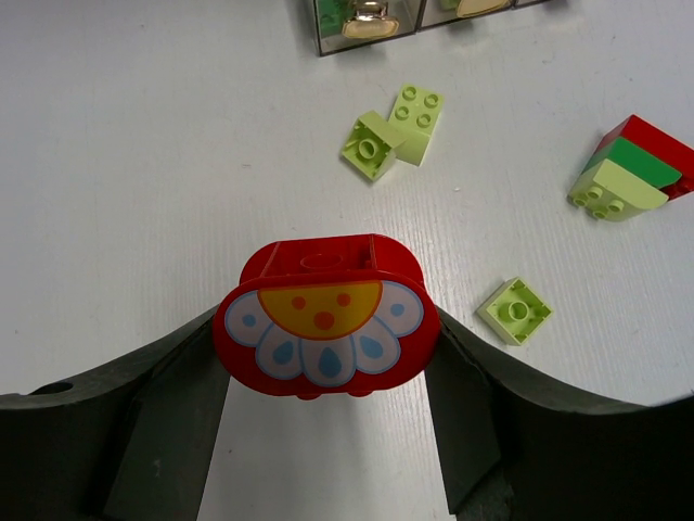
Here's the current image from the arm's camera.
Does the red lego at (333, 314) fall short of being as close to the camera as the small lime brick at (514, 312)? no
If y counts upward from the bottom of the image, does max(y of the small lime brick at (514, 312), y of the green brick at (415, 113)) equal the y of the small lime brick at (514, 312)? no
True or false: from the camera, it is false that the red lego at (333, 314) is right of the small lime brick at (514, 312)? true
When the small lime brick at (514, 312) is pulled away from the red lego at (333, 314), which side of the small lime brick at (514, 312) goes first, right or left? right
